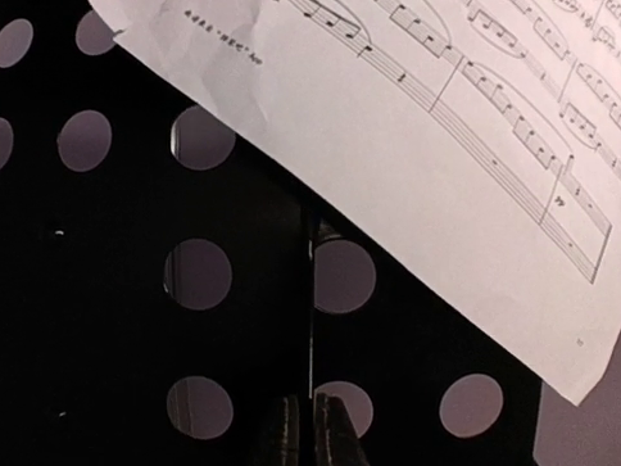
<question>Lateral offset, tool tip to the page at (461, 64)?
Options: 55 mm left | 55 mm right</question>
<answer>55 mm right</answer>
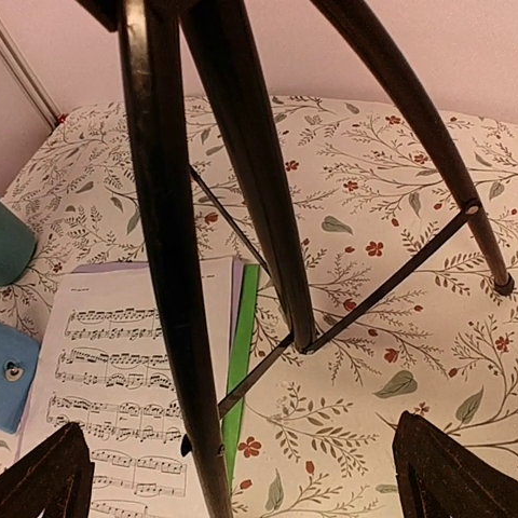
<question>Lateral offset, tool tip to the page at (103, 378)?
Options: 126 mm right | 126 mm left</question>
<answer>126 mm left</answer>
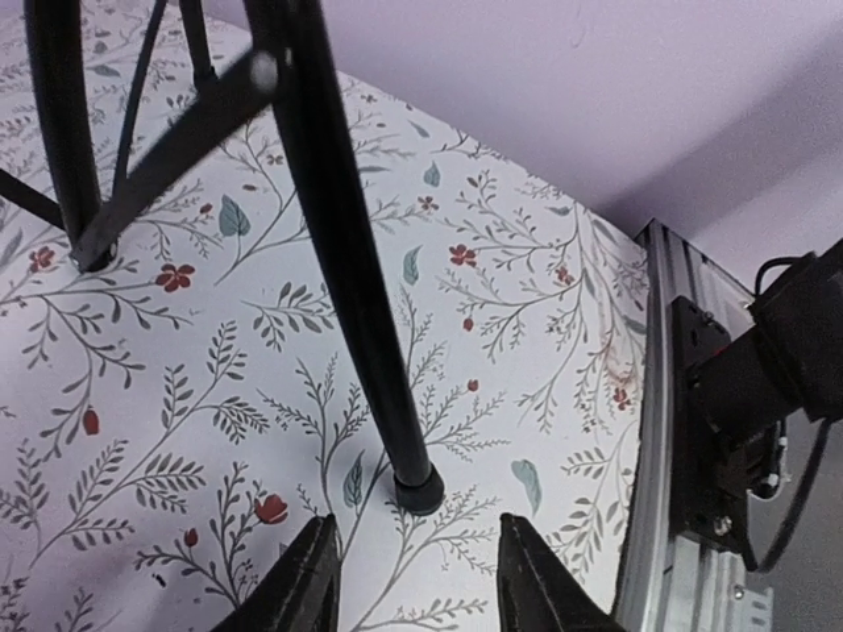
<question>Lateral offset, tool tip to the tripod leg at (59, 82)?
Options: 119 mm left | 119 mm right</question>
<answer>119 mm left</answer>
